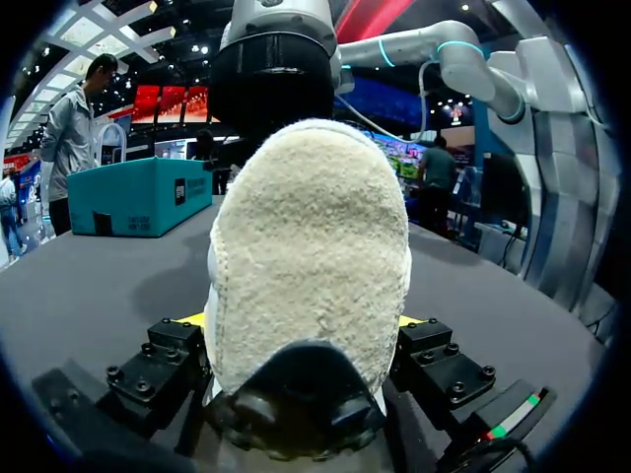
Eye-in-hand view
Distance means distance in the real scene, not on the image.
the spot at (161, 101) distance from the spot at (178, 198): 20 ft.
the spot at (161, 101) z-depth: 12 ft.
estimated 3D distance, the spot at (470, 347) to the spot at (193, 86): 21 ft.
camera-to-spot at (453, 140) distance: 11 ft.
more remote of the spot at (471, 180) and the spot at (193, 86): The spot at (193, 86).
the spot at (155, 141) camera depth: 13 ft.
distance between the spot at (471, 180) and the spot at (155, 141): 22 ft.
